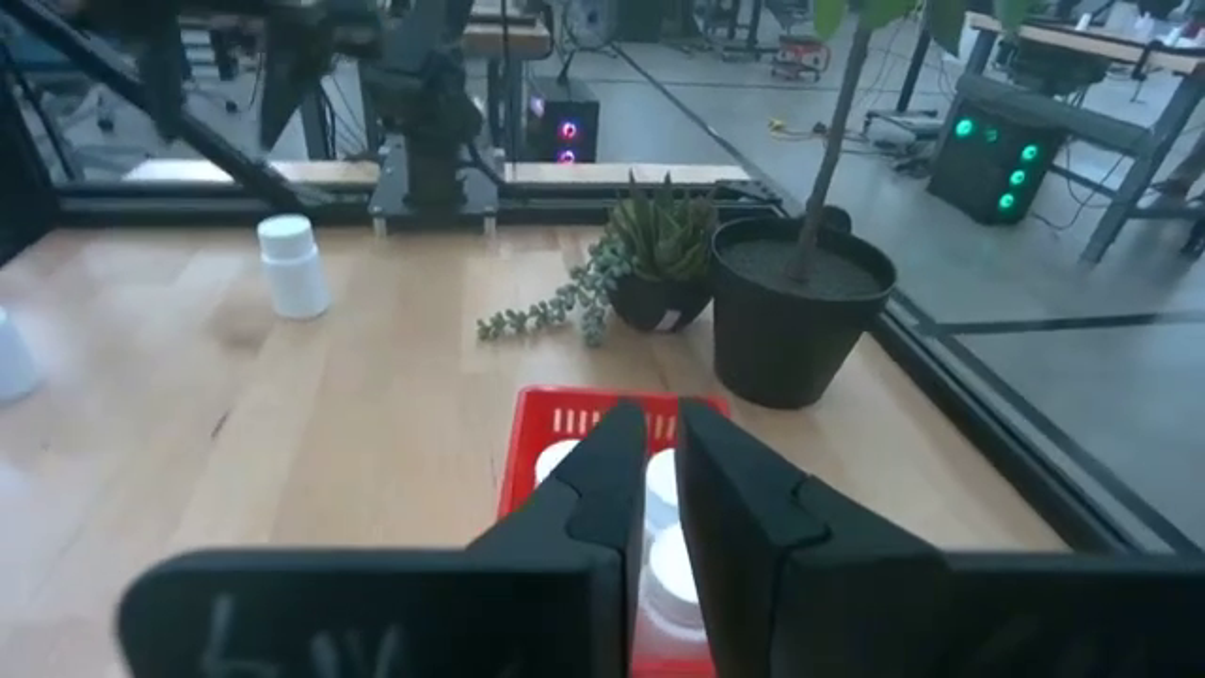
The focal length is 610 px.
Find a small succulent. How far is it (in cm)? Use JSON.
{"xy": [654, 242], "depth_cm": 43.9}
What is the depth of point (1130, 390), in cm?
195.7
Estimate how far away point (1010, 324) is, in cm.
226.1
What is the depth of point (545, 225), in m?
0.645
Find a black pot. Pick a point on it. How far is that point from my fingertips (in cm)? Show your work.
Where the fingertips would meet: pixel (660, 442), depth ≈ 10.9 cm
Black pot: pixel (787, 336), depth ≈ 38.1 cm
Ahead = object depth − fingertip depth = 38.1 − 10.9 = 27.2 cm
Right of the fingertips ≈ 10.6 cm
Down from the fingertips ≈ -2.0 cm
Distance = √(ahead² + right² + down²) = √(27.2² + 10.6² + (-2.0)²) = 29.3 cm
